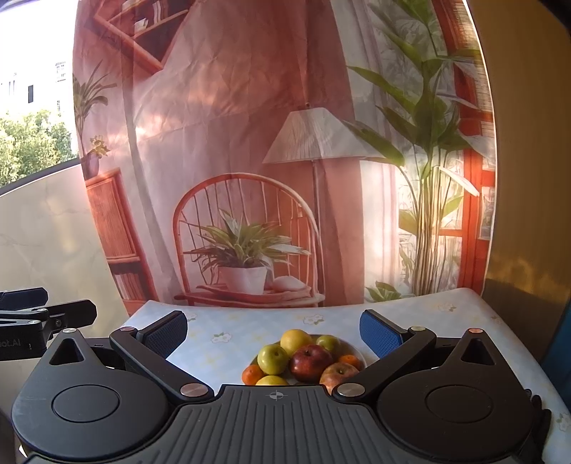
The distance between the camera and the green apple located at (272, 358) comes out to 14.4 in.
The nearer to the camera, of the printed room backdrop located at (250, 143) and the red apple located at (309, 361), is the red apple.
The camera sees the white plate located at (359, 352) at a depth of 15.9 in.
Between the yellow fruit located at (296, 340) and the blotchy apple located at (339, 373), the object deeper in the scene is the yellow fruit.
